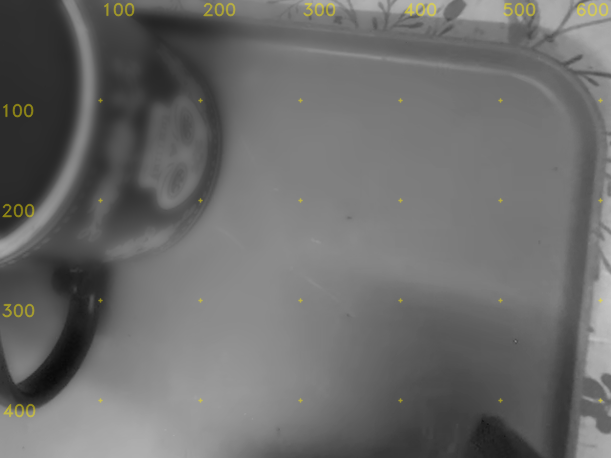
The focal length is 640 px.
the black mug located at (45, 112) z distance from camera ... 0.190 m.
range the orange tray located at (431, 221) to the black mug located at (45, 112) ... 0.156 m.
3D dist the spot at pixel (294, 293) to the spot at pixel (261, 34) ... 0.106 m.
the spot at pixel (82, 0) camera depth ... 0.189 m.
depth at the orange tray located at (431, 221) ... 0.272 m.
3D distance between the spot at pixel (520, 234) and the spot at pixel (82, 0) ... 0.179 m.
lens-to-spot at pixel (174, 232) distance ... 0.276 m.
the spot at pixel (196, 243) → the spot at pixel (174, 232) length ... 0.019 m.
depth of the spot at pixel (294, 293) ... 0.283 m.
